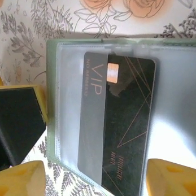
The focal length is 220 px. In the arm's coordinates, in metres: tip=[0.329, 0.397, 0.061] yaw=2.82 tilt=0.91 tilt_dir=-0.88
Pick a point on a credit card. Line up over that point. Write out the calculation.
Credit card: at (128, 119)
Where the gripper would land: (151, 148)
Gap right in the picture ≈ -0.015 m
Gap up in the picture ≈ 0.015 m
Picture right, in the arm's axes = (cos(yaw), sin(yaw)) = (cos(2.82), sin(2.82)) = (-0.949, 0.316)
Picture up, in the arm's axes = (-sin(yaw), cos(yaw)) = (-0.316, -0.949)
Move = gap right · picture right + gap up · picture up = -0.015 · (-0.949, 0.316) + 0.015 · (-0.316, -0.949) = (0.009, -0.019) m
Goal = tip + move = (0.329, 0.397) + (0.009, -0.019) = (0.338, 0.378) m
Distance to move = √(0.009² + (-0.019)²) = 0.021 m
Lined up to begin with (within 0.02 m)? 0.021 ≥ 0.02, so no
